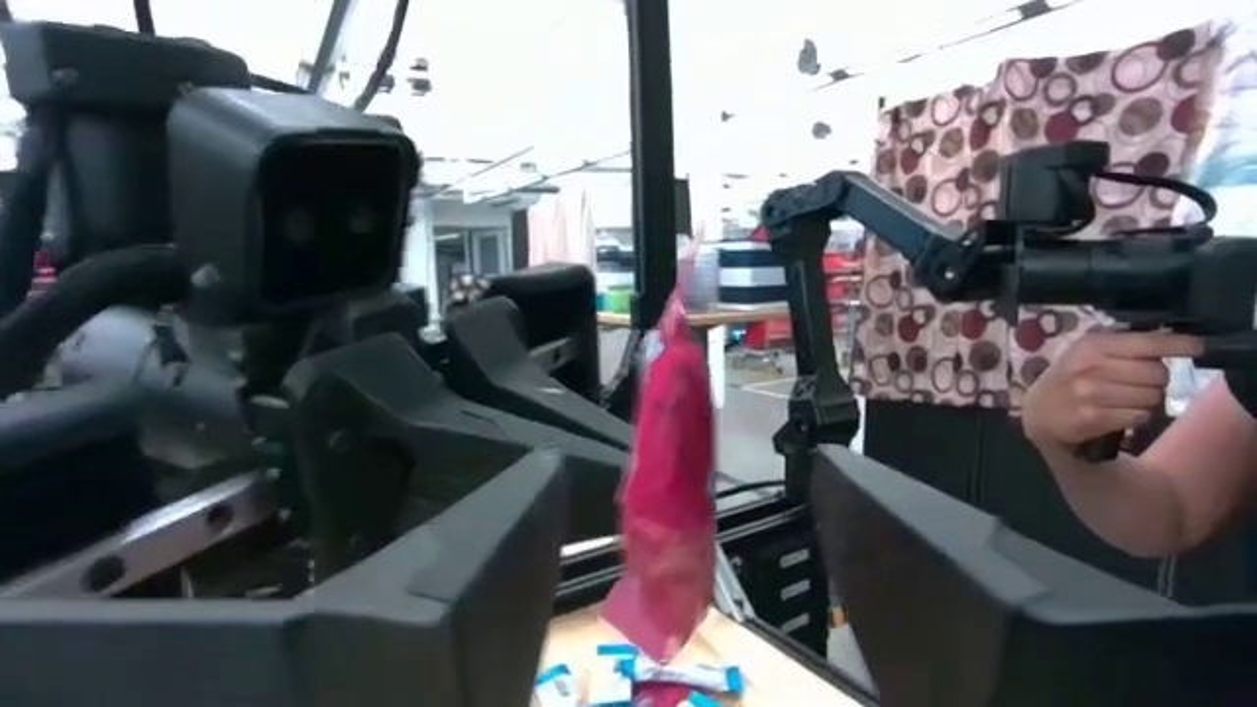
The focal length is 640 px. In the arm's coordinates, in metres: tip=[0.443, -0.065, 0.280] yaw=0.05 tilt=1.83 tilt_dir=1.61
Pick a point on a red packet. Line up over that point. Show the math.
Red packet: pixel (656, 605)
Going straight down, the gripper lands at: (697, 564)
Gap right in the image ≈ -0.008 m
Gap up in the image ≈ -0.002 m
Image right, in the arm's axes = (cos(yaw), sin(yaw)) = (cos(0.05), sin(0.05)) = (0.999, 0.050)
Image up, in the arm's axes = (-sin(yaw), cos(yaw)) = (-0.050, 0.999)
Move = gap right × image right + gap up × image up = -0.008 × (0.999, 0.050) + (-0.002) × (-0.050, 0.999) = (-0.008, -0.002) m
Goal = tip + move = (0.443, -0.065) + (-0.008, -0.002) = (0.435, -0.067) m
Distance to move = √((-0.008)² + (-0.002)²) = 0.008 m
Lined up already (within 0.02 m)? 0.008 < 0.02, so yes
